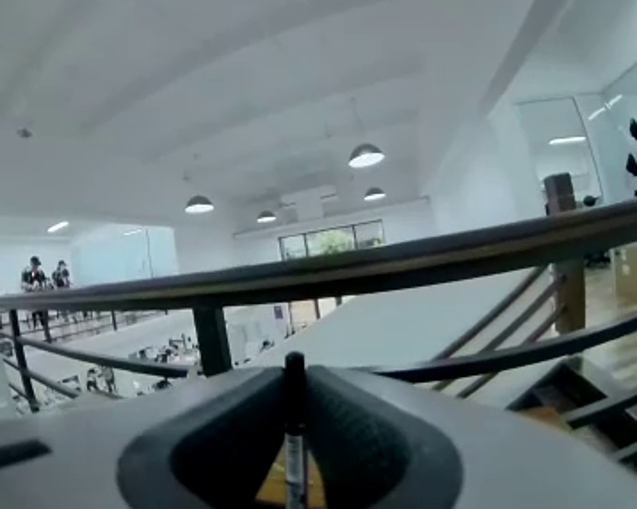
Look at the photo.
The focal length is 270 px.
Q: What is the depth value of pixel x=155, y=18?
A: approx. 1.83 m
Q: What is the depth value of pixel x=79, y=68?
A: approx. 1.98 m
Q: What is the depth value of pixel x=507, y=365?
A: approx. 0.41 m
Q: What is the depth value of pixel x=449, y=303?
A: approx. 1.77 m
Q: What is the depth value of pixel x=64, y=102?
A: approx. 2.29 m
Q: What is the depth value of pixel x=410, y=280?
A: approx. 0.43 m
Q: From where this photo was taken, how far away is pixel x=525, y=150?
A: approx. 2.37 m
